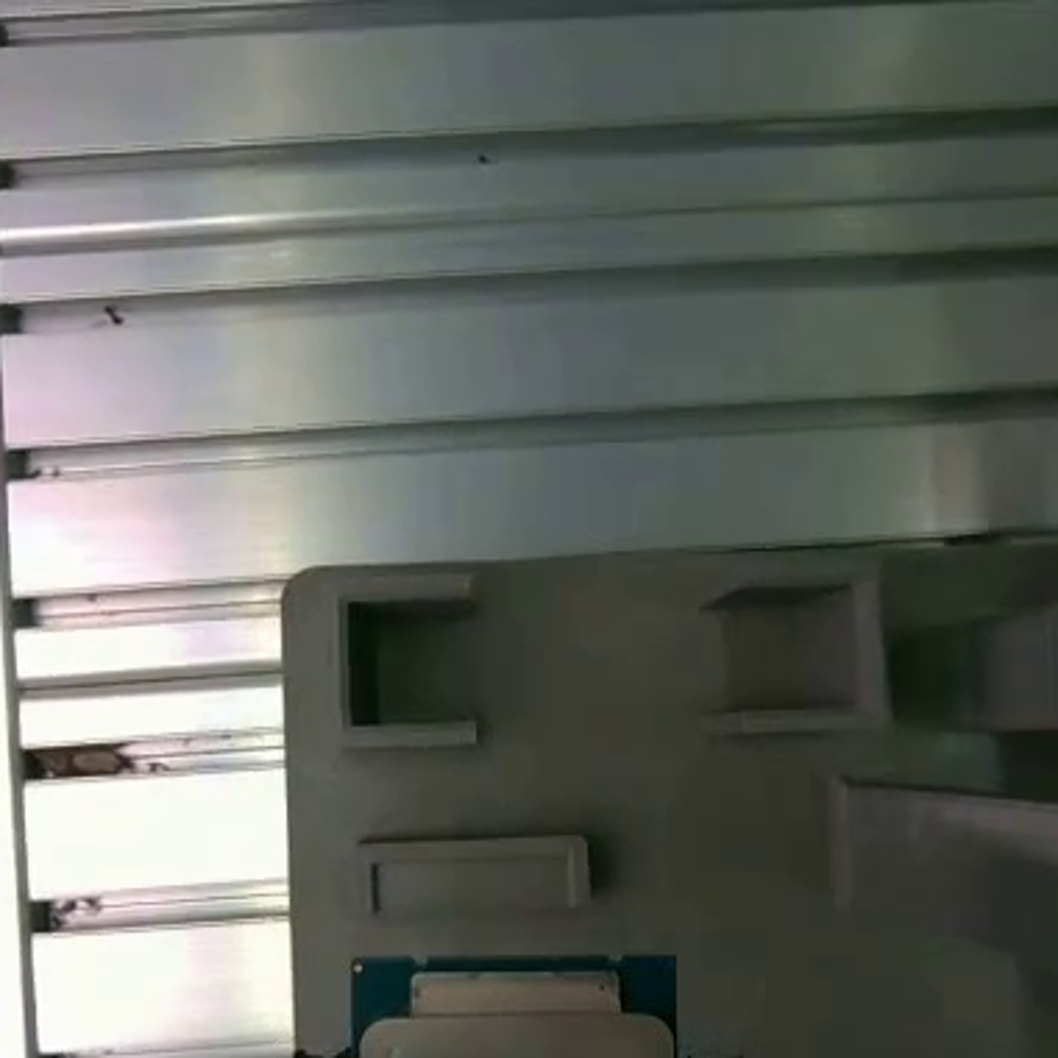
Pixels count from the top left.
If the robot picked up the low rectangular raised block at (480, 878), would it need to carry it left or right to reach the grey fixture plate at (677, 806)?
right
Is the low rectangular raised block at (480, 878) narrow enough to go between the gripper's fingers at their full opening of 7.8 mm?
no
